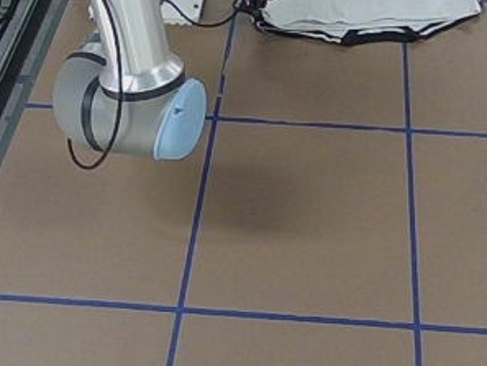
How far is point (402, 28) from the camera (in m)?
1.397
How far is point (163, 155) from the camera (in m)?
0.850
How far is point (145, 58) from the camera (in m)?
0.791
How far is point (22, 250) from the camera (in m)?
1.085
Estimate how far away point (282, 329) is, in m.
1.005
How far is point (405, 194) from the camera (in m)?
1.153
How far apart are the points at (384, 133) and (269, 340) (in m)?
0.475
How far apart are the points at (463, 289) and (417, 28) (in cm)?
62.4
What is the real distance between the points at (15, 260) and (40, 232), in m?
0.063
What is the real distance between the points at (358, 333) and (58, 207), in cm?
59.7
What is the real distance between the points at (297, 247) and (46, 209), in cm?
47.5
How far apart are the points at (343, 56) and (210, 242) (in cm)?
52.4
